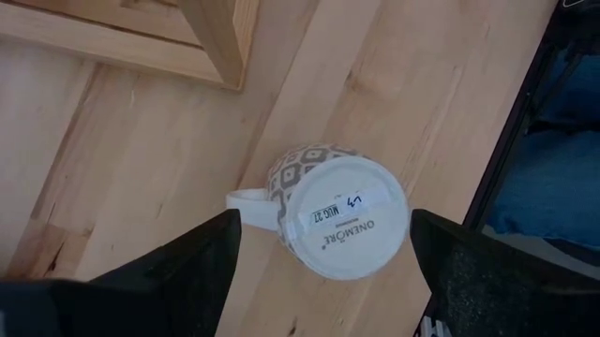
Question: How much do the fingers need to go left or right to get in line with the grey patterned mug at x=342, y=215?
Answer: 1.1 centimetres right

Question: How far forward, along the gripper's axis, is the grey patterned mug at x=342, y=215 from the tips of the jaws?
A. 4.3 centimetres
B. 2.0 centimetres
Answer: A

